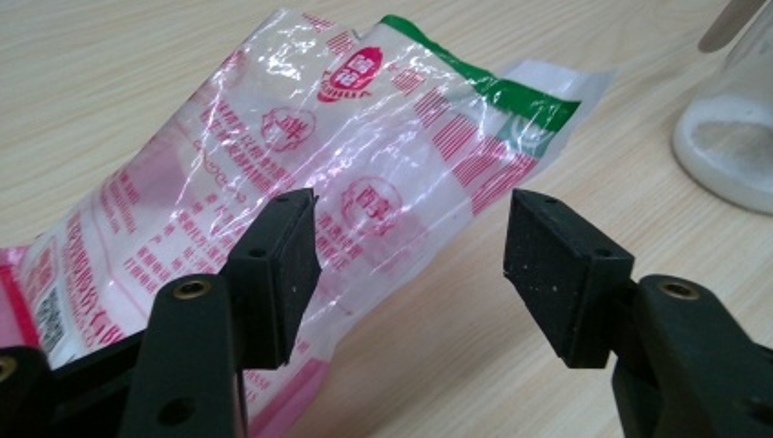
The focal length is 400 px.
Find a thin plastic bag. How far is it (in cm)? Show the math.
Pixel: (358, 117)
Edge pixels: (197, 91), (398, 287)
Size in the image = √((398 - 197)² + (287 - 91)²) = 281 px
Real size ≈ 9.6 cm
Distance = focal length × real size / size in the image = 400 × 9.6 / 281 = 13.7 cm
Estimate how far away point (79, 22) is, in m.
0.303
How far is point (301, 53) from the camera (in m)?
0.148
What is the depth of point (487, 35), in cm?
28.4
